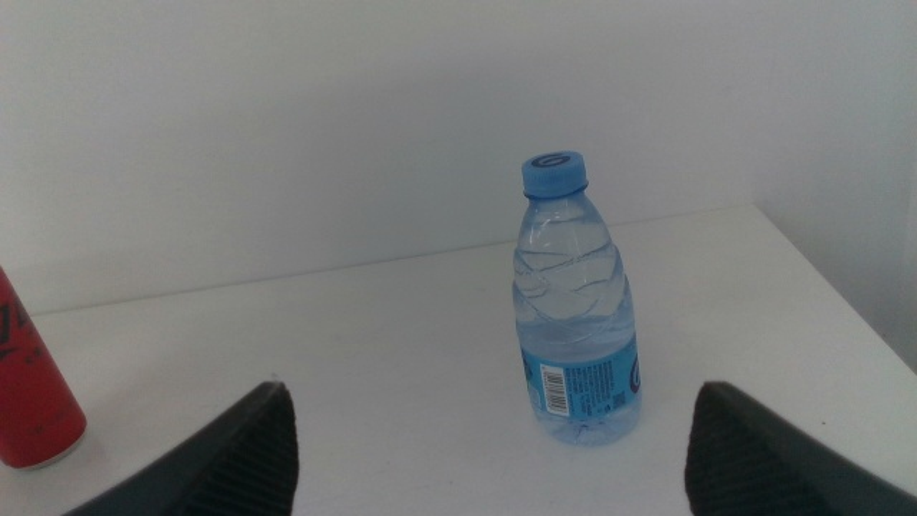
How far must I push the gripper forward so the fingertips line up with the bottle located at (570, 288)?
[A] 203 mm [B] 135 mm [C] 306 mm [D] 461 mm
A
How far do the arm's fingertips sit from the red can?
[A] 48 mm [B] 101 mm [C] 213 mm [D] 448 mm
D
Quick one: lateral offset from the jaws to the bottle located at (570, 288)?
[A] 50 mm to the left [B] 50 mm to the right
B
